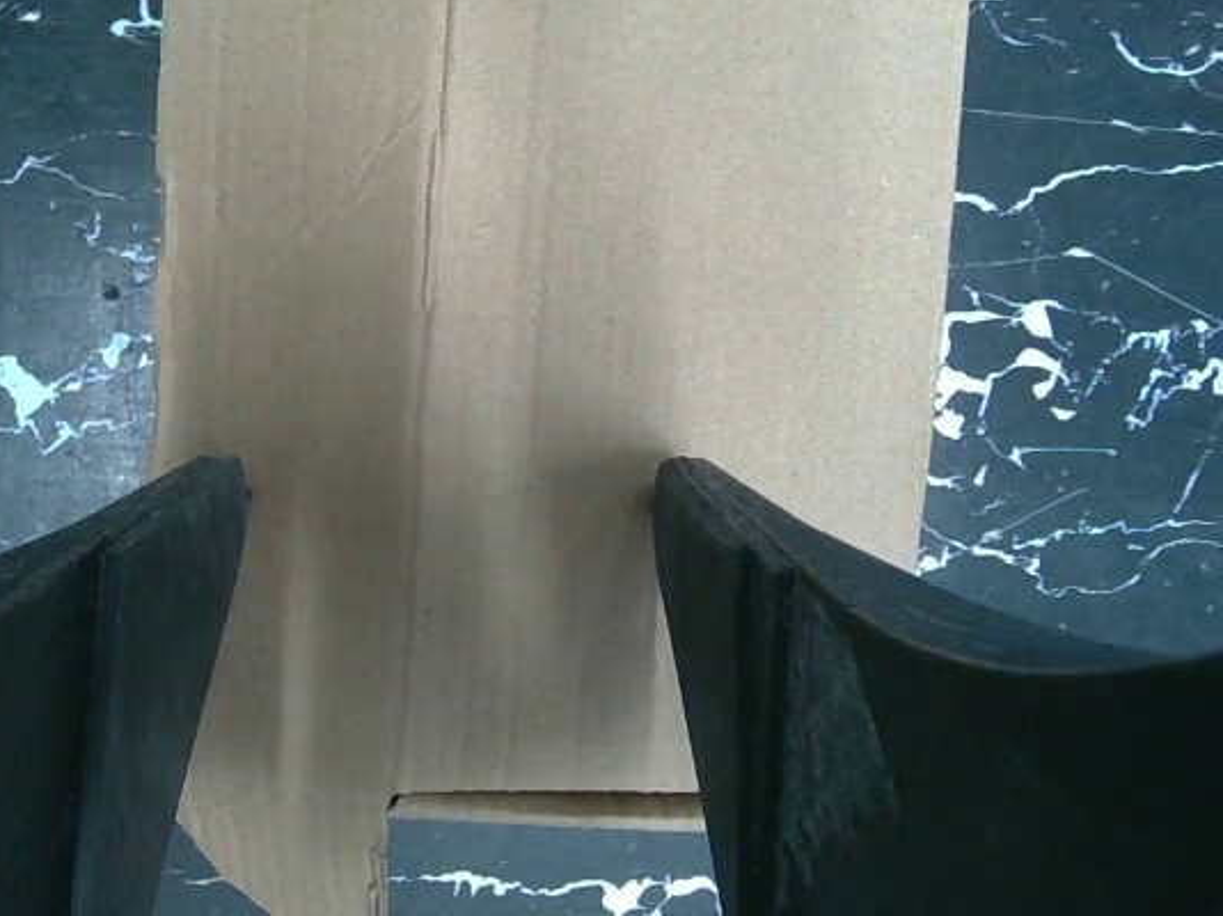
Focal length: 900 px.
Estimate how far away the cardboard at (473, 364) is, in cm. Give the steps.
Physical size ≈ 13.4 cm
Endpoints: (162, 358), (931, 374)
Size in the image = √((931 − 162)² + (374 − 358)²) = 769 px
Depth = focal length × physical size ÷ size in the image = 900 × 13.4 ÷ 769 = 15.7 cm
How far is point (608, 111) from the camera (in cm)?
15.0
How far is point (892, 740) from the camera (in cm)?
6.9
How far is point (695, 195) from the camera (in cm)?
15.2
